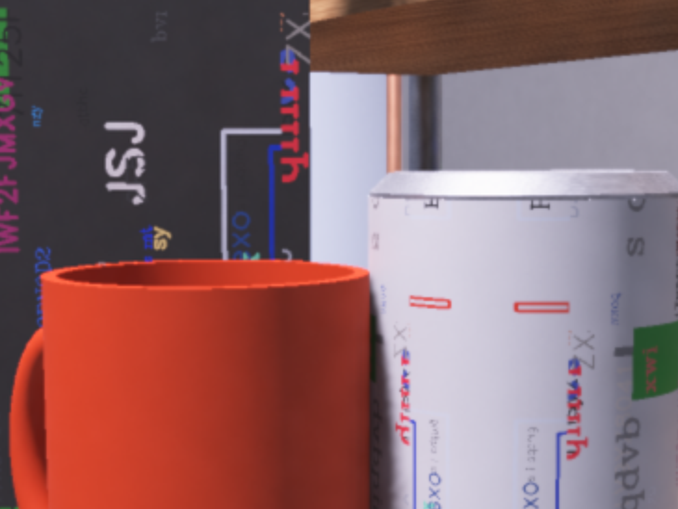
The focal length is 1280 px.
The spot at (78, 67) appears at a camera distance of 345 millimetres.
The spot at (444, 231) and the can at (526, 469) are 48 millimetres apart.
The spot at (608, 17) has a depth from the camera of 454 millimetres.
